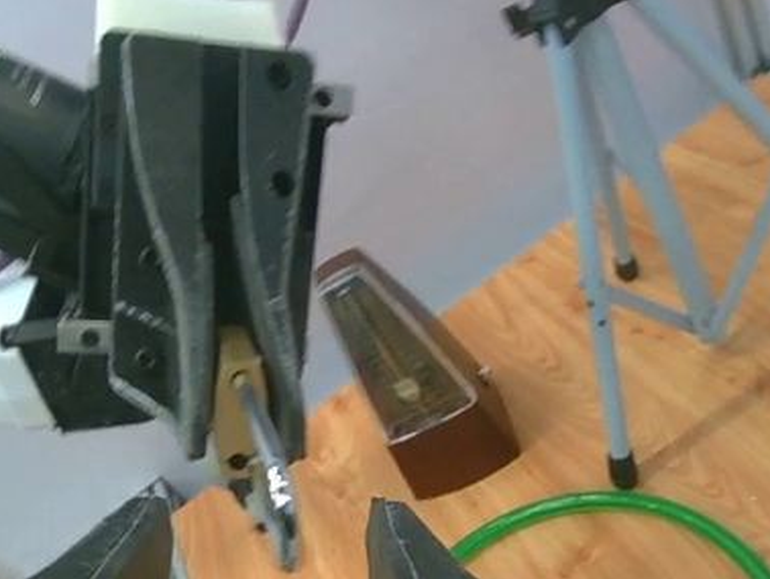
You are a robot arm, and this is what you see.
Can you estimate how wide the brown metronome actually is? 80 mm
